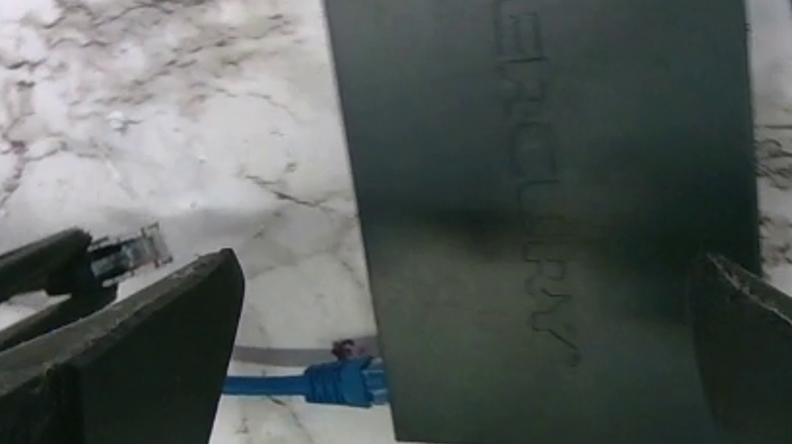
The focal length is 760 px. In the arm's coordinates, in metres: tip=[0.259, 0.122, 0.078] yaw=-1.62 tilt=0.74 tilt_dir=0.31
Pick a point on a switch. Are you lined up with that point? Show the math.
Switch: at (544, 74)
Spot straight below the gripper: (519, 225)
Error right in the picture: about 0.007 m
Error up in the picture: about 0.037 m
Picture right, in the arm's axes = (cos(yaw), sin(yaw)) = (cos(-1.62), sin(-1.62)) = (-0.049, -0.999)
Picture up, in the arm's axes = (-sin(yaw), cos(yaw)) = (0.999, -0.049)
Move = error right * picture right + error up * picture up = 0.007 * (-0.049, -0.999) + 0.037 * (0.999, -0.049) = (0.037, -0.009) m
Goal = tip + move = (0.259, 0.122) + (0.037, -0.009) = (0.296, 0.113) m
Distance to move = sqrt(0.037^2 + (-0.009)^2) = 0.038 m
Lined up (within 0.02 m)? 0.038 >= 0.02, so no
